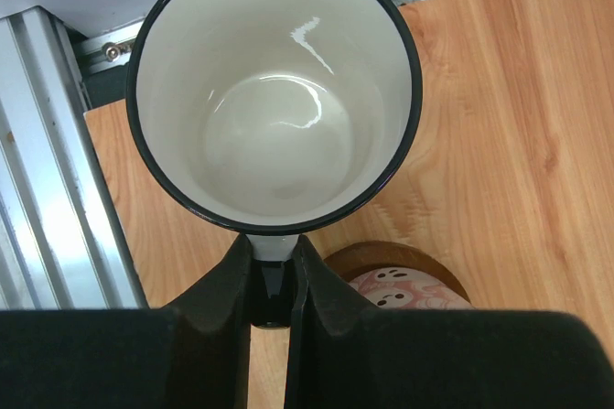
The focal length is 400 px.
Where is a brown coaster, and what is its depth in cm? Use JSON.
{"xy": [368, 255], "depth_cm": 22.5}
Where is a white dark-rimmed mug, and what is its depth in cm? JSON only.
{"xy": [274, 77], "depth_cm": 14.4}
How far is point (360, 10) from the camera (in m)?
0.117
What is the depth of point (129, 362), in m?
0.031
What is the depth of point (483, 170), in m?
0.231
